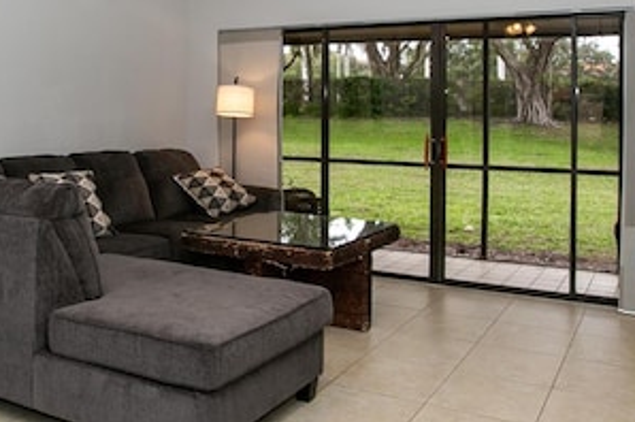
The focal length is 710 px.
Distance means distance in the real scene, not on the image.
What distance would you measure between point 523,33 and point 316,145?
1.88 meters

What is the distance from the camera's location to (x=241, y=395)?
2.68m

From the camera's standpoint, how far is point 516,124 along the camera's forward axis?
526 centimetres

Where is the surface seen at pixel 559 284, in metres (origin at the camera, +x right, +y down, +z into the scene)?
(1.75, 0.52, 5.39)

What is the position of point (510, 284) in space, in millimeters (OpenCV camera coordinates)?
(1413, 532, 5455)

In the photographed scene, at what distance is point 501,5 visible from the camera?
5166 mm

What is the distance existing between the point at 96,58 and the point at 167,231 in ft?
5.46

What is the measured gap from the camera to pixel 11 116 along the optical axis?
4833 millimetres

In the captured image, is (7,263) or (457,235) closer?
(7,263)

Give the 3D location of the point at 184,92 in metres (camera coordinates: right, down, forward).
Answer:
(-1.25, -1.11, 6.53)

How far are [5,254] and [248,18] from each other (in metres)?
3.91

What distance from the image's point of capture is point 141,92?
5999 millimetres

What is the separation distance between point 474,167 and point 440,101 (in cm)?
56

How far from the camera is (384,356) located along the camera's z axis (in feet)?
13.0

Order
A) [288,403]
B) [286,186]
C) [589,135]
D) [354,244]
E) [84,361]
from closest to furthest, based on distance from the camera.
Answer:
[84,361] < [288,403] < [354,244] < [589,135] < [286,186]

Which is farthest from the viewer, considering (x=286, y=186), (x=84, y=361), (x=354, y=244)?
(x=286, y=186)

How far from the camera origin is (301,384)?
3.13m

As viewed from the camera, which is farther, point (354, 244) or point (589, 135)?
point (589, 135)

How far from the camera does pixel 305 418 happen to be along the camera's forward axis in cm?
315

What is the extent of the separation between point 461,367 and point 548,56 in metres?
2.48

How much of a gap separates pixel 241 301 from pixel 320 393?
77 cm

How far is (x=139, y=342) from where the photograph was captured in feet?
8.41
